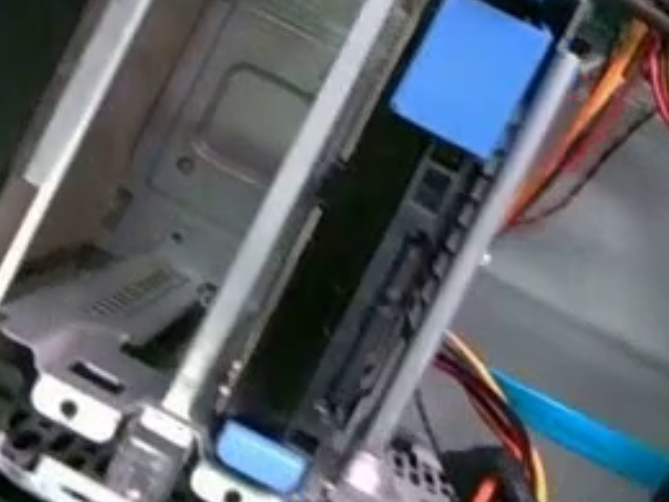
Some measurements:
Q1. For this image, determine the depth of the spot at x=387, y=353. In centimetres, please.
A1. 20.4

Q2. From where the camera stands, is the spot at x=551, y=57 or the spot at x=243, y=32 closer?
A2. spot at x=551, y=57

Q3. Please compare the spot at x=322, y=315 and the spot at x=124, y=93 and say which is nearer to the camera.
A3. spot at x=322, y=315

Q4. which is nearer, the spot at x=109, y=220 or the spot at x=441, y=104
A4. spot at x=441, y=104

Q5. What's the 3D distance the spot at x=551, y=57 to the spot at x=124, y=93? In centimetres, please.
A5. 13.9

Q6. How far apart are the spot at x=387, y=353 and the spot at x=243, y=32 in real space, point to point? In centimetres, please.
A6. 17.3

